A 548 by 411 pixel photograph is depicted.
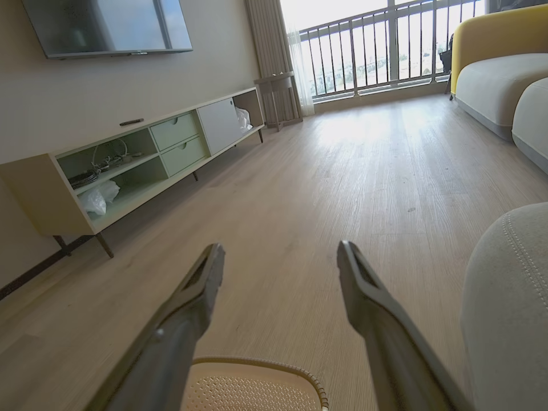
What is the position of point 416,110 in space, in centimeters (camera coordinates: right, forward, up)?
(129.2, 253.0, 85.6)

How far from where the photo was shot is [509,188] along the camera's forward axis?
1065 mm

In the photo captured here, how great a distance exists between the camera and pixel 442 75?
3092mm

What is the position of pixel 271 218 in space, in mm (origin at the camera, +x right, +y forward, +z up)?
(-11, 1289, -64)

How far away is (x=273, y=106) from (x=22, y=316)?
2.864 m

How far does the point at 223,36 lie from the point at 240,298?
2.789m

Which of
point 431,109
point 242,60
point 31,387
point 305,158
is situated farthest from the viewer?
point 242,60

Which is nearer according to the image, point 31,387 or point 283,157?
point 31,387

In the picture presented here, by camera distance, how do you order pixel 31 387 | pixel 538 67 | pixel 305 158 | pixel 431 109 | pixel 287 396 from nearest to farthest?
pixel 287 396 < pixel 31 387 < pixel 538 67 < pixel 305 158 < pixel 431 109

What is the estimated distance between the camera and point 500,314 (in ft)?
1.101

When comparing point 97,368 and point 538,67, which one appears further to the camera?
point 538,67

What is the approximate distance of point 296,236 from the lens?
1109 millimetres

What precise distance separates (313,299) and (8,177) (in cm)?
137.4

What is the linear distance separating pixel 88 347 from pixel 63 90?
1.315m

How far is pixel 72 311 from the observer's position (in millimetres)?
1020

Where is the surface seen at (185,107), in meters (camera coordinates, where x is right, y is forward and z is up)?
(-0.706, 2.275, 0.786)

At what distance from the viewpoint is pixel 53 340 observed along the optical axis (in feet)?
2.949

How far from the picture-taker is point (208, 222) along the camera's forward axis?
1413mm

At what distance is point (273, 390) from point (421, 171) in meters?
1.267

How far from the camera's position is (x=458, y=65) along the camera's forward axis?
2.303m

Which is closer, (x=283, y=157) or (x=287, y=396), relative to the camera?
(x=287, y=396)

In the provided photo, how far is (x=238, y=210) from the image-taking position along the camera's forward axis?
1459mm

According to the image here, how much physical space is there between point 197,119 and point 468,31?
2.214 m
